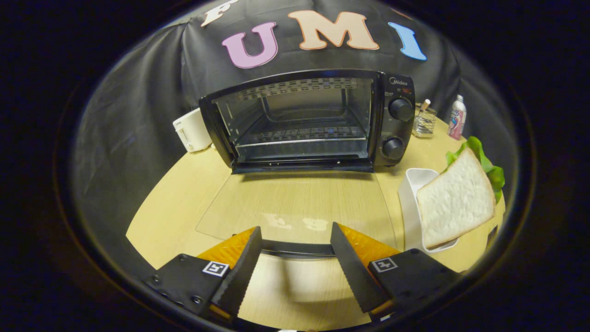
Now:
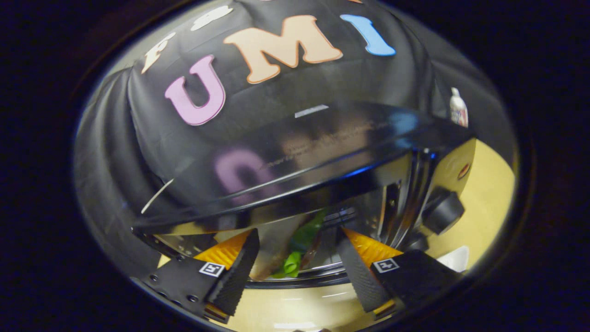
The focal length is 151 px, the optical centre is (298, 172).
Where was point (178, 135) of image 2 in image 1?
[222, 73]
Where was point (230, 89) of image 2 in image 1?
[282, 48]
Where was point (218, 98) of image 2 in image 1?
[270, 53]
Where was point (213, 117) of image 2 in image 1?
[260, 65]
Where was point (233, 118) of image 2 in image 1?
[277, 69]
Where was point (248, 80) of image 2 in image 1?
[300, 46]
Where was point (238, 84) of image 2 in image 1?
[290, 47]
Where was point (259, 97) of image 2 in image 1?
[303, 59]
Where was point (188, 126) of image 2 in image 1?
[235, 67]
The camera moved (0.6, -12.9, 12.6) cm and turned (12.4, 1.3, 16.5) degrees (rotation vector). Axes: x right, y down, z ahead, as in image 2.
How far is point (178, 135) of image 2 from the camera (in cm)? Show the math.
Match in image 1: (222, 73)
Lens distortion: too large to triangulate
Depth ≈ 49.9 cm
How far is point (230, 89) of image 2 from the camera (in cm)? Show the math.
Match in image 1: (282, 48)
Lens distortion: too large to triangulate
Depth ≈ 41.9 cm
